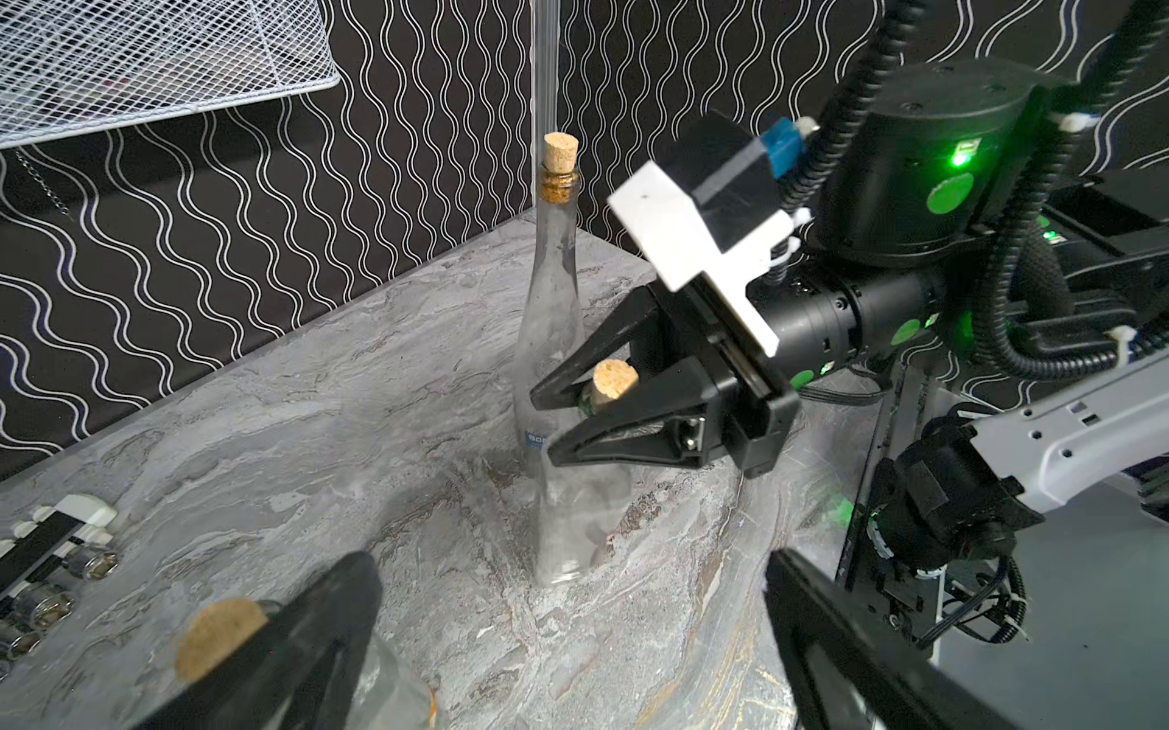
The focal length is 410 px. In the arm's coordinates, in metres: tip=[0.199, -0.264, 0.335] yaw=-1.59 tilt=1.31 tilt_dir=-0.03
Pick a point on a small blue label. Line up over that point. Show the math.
Small blue label: at (534, 439)
Where the gripper would land: below the picture
Error right in the picture ~ -0.028 m
Error up in the picture ~ 0.209 m
Picture right, in the arm's axes = (cos(yaw), sin(yaw)) = (cos(-1.59), sin(-1.59)) = (-0.019, -1.000)
Picture up, in the arm's axes = (-sin(yaw), cos(yaw)) = (1.000, -0.019)
Move = error right * picture right + error up * picture up = -0.028 * (-0.019, -1.000) + 0.209 * (1.000, -0.019) = (0.210, 0.024) m
Goal = tip + move = (0.199, -0.264) + (0.210, 0.024) = (0.409, -0.240) m
Distance to move = sqrt(0.210**2 + 0.024**2) = 0.211 m
Lined up before the move (within 0.02 m)? 0.211 >= 0.02, so no
